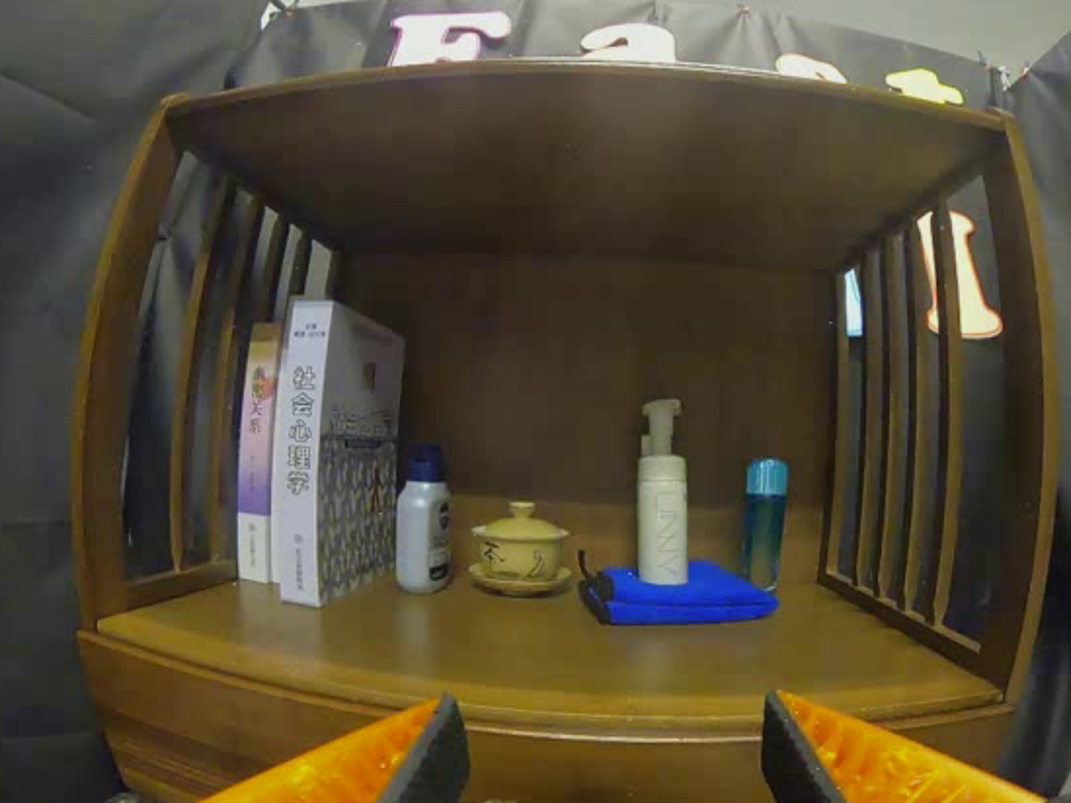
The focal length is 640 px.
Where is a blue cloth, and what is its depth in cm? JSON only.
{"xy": [720, 597], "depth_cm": 46.8}
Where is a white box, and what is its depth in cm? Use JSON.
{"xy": [338, 392], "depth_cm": 48.5}
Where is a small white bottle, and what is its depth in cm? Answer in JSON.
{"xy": [426, 572], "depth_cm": 51.9}
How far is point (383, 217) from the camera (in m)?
0.563
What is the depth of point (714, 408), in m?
0.683
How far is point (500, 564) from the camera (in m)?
0.535
